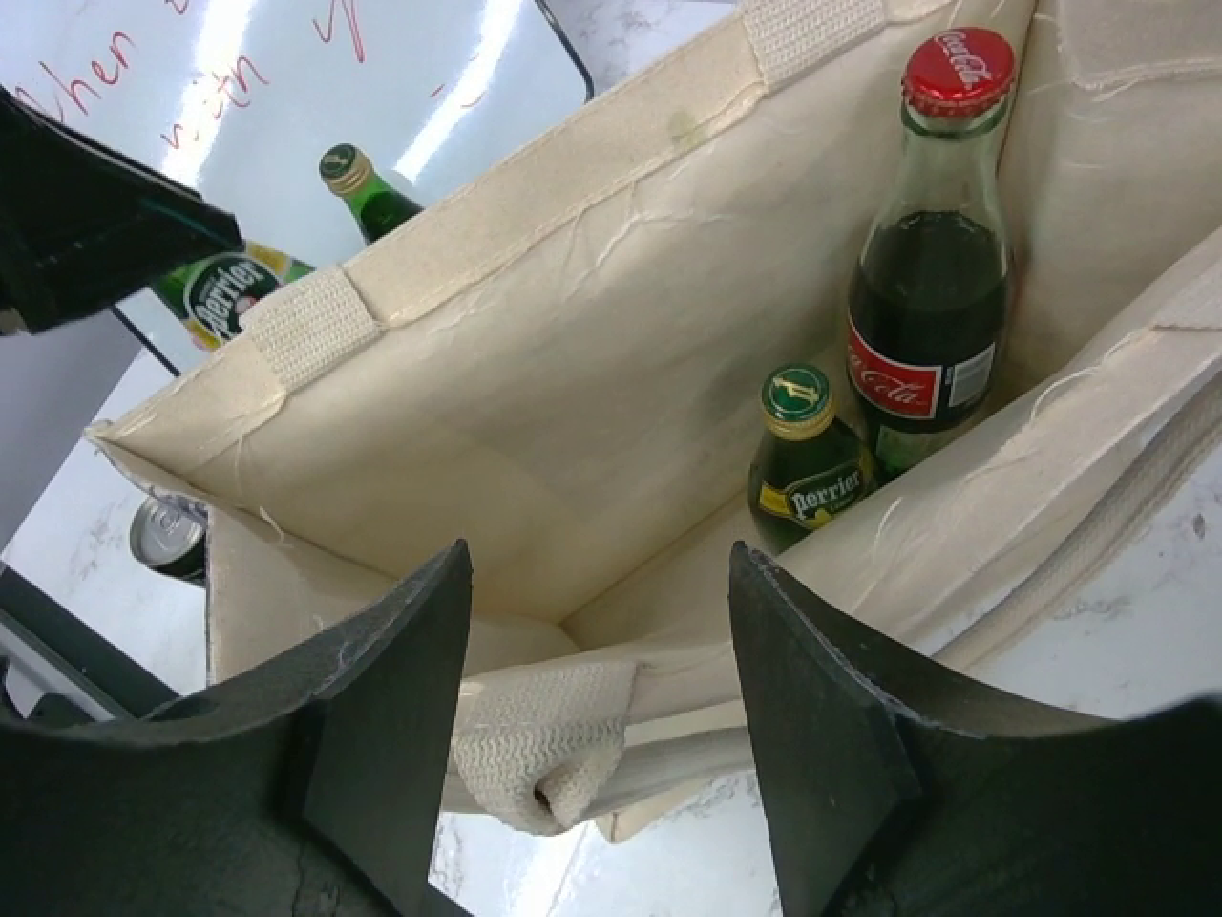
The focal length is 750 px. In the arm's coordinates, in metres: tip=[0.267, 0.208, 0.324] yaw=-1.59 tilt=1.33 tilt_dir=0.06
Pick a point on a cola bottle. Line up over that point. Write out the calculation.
Cola bottle: pixel (934, 287)
Where the gripper would land: (776, 727)
Gap right in the image ≈ 0.092 m
Gap up in the image ≈ 0.122 m
Image right, in the arm's axes = (cos(yaw), sin(yaw)) = (cos(-1.59), sin(-1.59)) = (-0.019, -1.000)
Image up, in the arm's axes = (-sin(yaw), cos(yaw)) = (1.000, -0.019)
Move = gap right × image right + gap up × image up = 0.092 × (-0.019, -1.000) + 0.122 × (1.000, -0.019) = (0.120, -0.094) m
Target = tip + move = (0.267, 0.208) + (0.120, -0.094) = (0.387, 0.114) m
Length of the move = √(0.120² + (-0.094)²) = 0.152 m
Lined up before the move (within 0.02 m)? 0.152 ≥ 0.02, so no
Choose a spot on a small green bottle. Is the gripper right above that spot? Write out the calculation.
Small green bottle: pixel (806, 469)
Where the gripper would land: (776, 727)
Gap right in the image ≈ 0.038 m
Gap up in the image ≈ 0.089 m
Image right, in the arm's axes = (cos(yaw), sin(yaw)) = (cos(-1.59), sin(-1.59)) = (-0.019, -1.000)
Image up, in the arm's axes = (-sin(yaw), cos(yaw)) = (1.000, -0.019)
Move = gap right × image right + gap up × image up = 0.038 × (-0.019, -1.000) + 0.089 × (1.000, -0.019) = (0.088, -0.040) m
Target = tip + move = (0.267, 0.208) + (0.088, -0.040) = (0.355, 0.168) m
Length of the move = √(0.088² + (-0.040)²) = 0.097 m
Lined up (within 0.02 m)? 0.097 ≥ 0.02, so no
